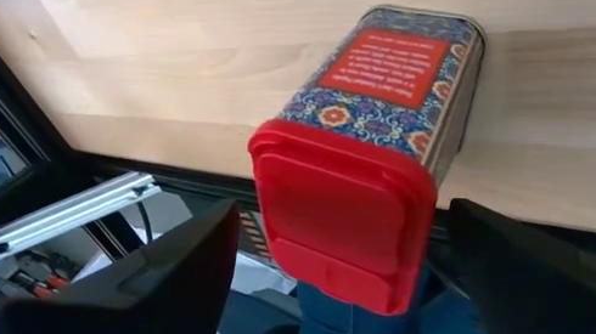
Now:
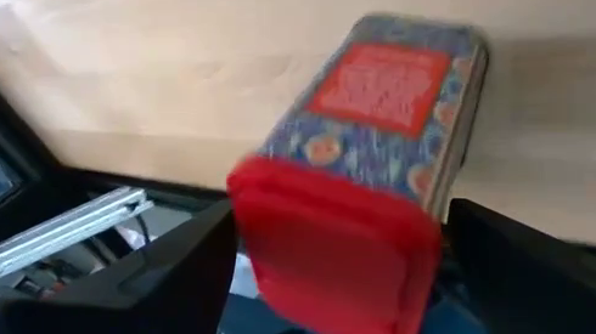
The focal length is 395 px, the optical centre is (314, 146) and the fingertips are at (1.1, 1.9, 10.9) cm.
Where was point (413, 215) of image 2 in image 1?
[412, 169]
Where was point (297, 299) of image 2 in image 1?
[309, 258]
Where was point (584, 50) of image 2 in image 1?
[576, 42]
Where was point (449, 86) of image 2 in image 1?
[447, 67]
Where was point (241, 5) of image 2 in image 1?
out of view
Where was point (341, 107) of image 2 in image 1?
[350, 82]
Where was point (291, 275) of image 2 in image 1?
[302, 230]
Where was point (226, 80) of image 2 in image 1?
[240, 66]
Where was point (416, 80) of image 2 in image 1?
[417, 62]
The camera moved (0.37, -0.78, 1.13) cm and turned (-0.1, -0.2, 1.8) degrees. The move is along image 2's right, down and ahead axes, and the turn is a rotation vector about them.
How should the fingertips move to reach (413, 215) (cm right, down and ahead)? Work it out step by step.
Same point in image 1: (412, 169)
Lens distortion: small
With the camera's turn undone = (412, 169) rotated by (0.1, 0.2, -1.8) degrees = (414, 165)
Parallax in y = 165 - 215 = -50 px
Pixels from centre = 165 - 146 = 19 px
Depth = (focal length * move down - pixels from centre * move ahead) / parallax = (395 * (-0.78) - 19 * 1.13) / (-50) = (-308.1 - 21.47) / (-50) = -329.57 / (-50) = 6.6 cm
Right of the camera = (x - centre x) * depth / focal length = (413 - 314) * 6.6 / 395 = 1.7 cm
Down from the camera = (y - centre y) * depth / focal length = (215 - 146) * 6.6 / 395 = 1.2 cm
From the fingertips = (right, down, depth) - fingertips = (1.7, 1.2, 6.6) - (1.1, 1.9, 10.9) = (0.6, -0.7, -4.3) cm
Between the fingers? no
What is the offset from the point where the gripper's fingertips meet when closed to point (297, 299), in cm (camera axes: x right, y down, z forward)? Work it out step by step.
Same point in image 1: (309, 258)
Lens distortion: small
With the camera's turn undone = (309, 258) rotated by (0.1, 0.2, -1.8) degrees = (314, 257)
Parallax in y = 257 - 299 = -42 px
Pixels from centre = 257 - 146 = 111 px
Depth = (focal length * move down - pixels from centre * move ahead) / parallax = (395 * (-0.78) - 111 * 1.13) / (-42) = (-308.1 - 125.43) / (-42) = -433.53 / (-42) = 10.3 cm
Right of the camera = (x - centre x) * depth / focal length = (297 - 314) * 10.3 / 395 = -0.4 cm
Down from the camera = (y - centre y) * depth / focal length = (299 - 146) * 10.3 / 395 = 4.0 cm
From the fingertips = (right, down, depth) - fingertips = (-0.4, 4.0, 10.3) - (1.1, 1.9, 10.9) = (-1.5, 2.1, -0.6) cm
Between the fingers? no
